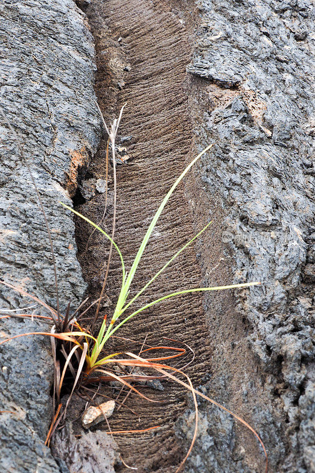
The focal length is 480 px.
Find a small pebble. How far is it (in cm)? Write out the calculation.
Pixel: (97, 414)
Opposite edges: (82, 423), (114, 404)
Size in the image = sqrt((114 - 82)^2 + (423 - 404)^2) = 37 px
True size: about 3.2 cm
Distance from the camera = focal length * true size / size in the image = 480 * 3.2 / 37 = 41.5 cm
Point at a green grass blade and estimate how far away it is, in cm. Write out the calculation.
Pixel: (149, 233)
Opposite edges: (106, 334), (211, 144)
Size in the image = sqrt((211 - 106)^2 + (334 - 144)^2) = 217 px
True size: about 19.4 cm
Distance from the camera = focal length * true size / size in the image = 480 * 19.4 / 217 = 42.9 cm
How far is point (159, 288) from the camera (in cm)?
50.6
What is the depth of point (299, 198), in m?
0.508
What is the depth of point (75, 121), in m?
0.579
